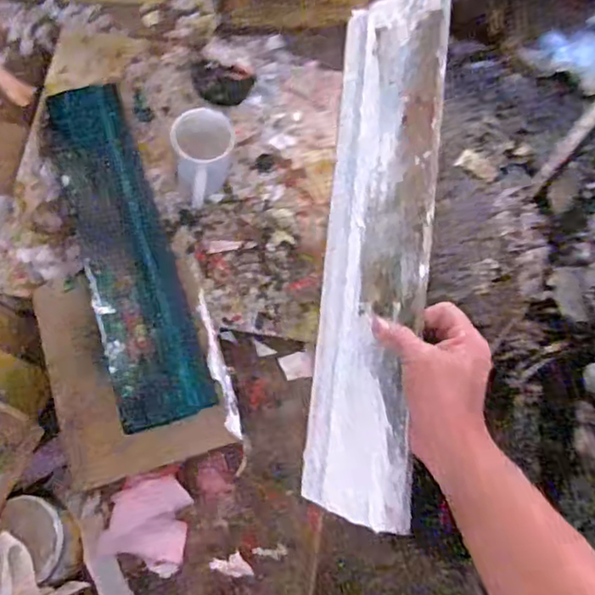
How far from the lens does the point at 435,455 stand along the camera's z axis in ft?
1.776

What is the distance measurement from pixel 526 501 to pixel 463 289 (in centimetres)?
116.9

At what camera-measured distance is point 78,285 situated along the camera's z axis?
753 millimetres

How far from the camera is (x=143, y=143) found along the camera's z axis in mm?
860

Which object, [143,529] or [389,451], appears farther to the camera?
[143,529]

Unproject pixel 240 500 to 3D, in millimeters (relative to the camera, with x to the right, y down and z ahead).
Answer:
(-72, 240, 756)

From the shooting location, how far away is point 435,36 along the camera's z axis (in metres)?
0.599

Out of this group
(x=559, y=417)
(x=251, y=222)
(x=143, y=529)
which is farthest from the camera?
(x=559, y=417)

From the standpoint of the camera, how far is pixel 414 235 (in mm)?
586

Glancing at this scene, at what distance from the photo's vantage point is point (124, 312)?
2.325ft

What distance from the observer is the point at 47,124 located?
0.854 metres

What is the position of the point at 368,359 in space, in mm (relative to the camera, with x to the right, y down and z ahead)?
(62, 55, 596)

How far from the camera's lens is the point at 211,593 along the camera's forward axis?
28.04 inches

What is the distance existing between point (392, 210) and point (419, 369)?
15.2 cm

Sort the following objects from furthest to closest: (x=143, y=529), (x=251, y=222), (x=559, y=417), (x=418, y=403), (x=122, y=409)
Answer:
(x=559, y=417) → (x=251, y=222) → (x=143, y=529) → (x=122, y=409) → (x=418, y=403)

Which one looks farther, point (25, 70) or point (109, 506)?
point (25, 70)

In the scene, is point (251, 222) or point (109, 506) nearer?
point (109, 506)

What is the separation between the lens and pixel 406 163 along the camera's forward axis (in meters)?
0.600

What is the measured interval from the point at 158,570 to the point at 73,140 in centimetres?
58.1

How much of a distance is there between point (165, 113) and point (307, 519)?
591mm

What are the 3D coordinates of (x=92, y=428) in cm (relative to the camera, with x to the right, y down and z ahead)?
(-25.7, 16.2, 75.4)

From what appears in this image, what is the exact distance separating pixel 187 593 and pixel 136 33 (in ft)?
2.816

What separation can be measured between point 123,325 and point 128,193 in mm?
195
